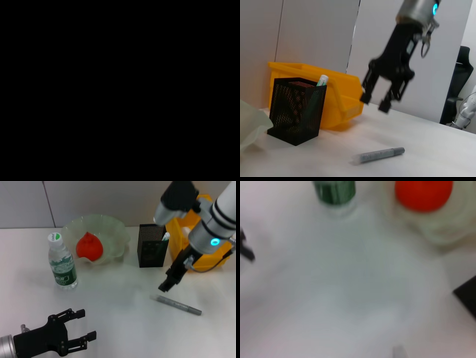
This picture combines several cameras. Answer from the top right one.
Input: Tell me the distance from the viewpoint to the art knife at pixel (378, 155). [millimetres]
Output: 415 millimetres.
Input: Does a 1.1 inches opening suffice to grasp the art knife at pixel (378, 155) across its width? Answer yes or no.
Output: Yes.
